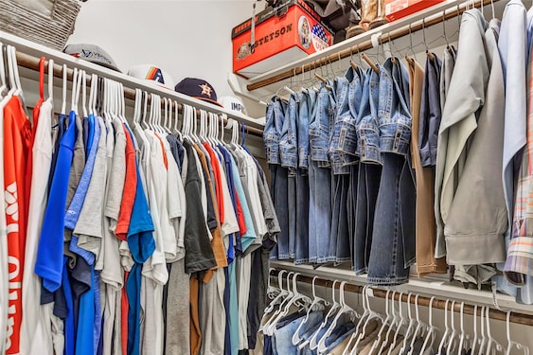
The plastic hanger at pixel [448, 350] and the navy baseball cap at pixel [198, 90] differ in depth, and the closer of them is the plastic hanger.
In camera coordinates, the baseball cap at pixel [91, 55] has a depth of 4.4 feet.
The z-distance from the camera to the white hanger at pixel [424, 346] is 4.5 feet.
